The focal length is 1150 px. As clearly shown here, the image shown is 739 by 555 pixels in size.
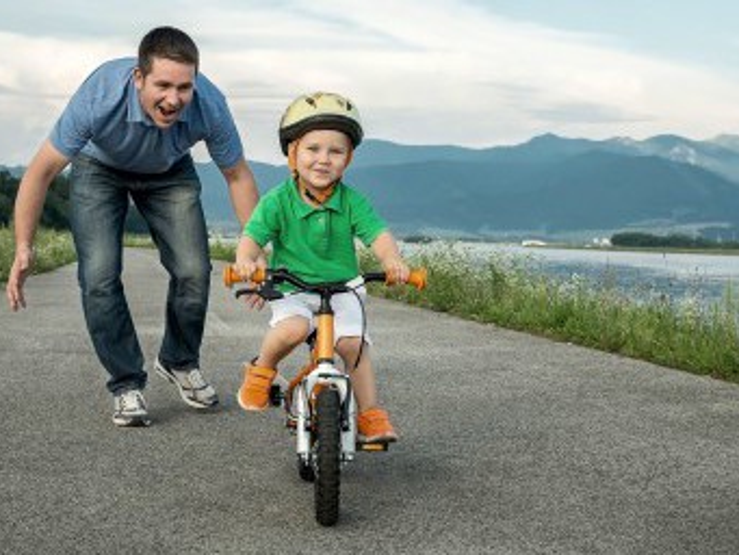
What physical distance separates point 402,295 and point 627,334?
6.96m

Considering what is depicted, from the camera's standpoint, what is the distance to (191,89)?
17.3ft

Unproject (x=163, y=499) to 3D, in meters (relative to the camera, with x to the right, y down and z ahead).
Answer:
(-0.80, 0.86, 4.44)

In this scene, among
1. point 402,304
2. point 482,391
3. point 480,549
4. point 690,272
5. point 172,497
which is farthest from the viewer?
point 402,304

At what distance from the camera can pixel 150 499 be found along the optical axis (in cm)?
443

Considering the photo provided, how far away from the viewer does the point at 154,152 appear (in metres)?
5.77

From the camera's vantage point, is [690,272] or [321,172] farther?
[690,272]

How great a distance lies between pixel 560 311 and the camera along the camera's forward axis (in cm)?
1205

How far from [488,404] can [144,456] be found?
2506mm

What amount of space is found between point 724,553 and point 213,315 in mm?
10562

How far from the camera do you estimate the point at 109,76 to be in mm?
5655

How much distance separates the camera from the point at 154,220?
20.4ft

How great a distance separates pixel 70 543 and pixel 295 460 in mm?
1577

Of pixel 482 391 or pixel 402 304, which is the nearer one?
pixel 482 391

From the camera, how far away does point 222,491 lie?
461 cm

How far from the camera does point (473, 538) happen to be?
3951 mm

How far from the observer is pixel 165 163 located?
232 inches

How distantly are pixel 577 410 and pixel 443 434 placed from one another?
1129mm

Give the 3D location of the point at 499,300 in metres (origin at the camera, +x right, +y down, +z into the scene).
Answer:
(1.60, 0.28, 14.08)

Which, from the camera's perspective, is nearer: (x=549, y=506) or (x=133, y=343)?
(x=549, y=506)

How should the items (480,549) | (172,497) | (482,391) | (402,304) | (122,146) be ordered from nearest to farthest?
(480,549)
(172,497)
(122,146)
(482,391)
(402,304)

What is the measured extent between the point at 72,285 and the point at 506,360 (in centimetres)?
1307

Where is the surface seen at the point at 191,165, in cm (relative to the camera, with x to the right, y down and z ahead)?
(-98, -61, 628)
